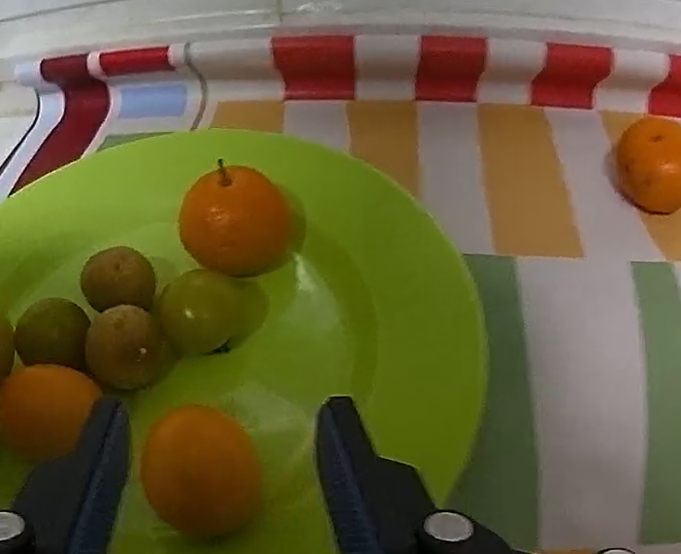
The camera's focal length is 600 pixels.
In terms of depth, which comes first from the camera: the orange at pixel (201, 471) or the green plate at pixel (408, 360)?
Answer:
the orange
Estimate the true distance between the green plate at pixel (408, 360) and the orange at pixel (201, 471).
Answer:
7.3 centimeters
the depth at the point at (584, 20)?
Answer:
28.0 centimeters
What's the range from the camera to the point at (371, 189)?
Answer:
23.3 centimeters
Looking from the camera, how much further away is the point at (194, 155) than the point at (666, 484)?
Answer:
9.1 centimeters
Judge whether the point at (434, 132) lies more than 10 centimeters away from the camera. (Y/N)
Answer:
Y
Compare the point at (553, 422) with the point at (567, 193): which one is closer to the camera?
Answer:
the point at (553, 422)
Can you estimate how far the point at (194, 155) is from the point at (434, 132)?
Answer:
11.8 centimeters
